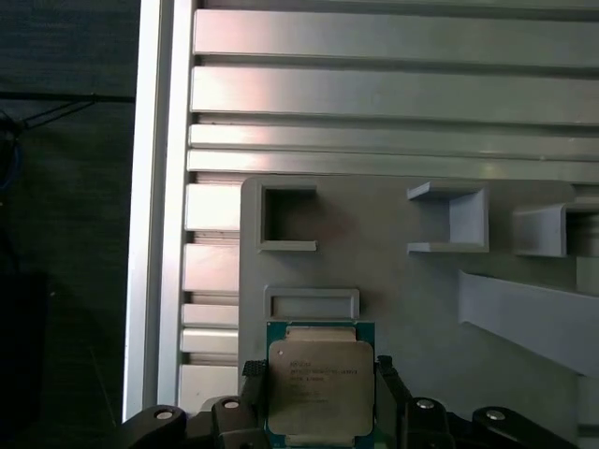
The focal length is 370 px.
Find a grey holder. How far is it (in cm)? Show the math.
Pixel: (562, 229)
Edge pixels: (555, 204), (555, 256)
Size in pixels = 256 - 204 = 52 px
True size: about 2.9 cm
Distance = focal length * true size / size in pixels = 370 * 2.9 / 52 = 20.6 cm
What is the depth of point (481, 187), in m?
0.200
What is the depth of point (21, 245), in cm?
110.1
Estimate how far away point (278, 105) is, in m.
0.249
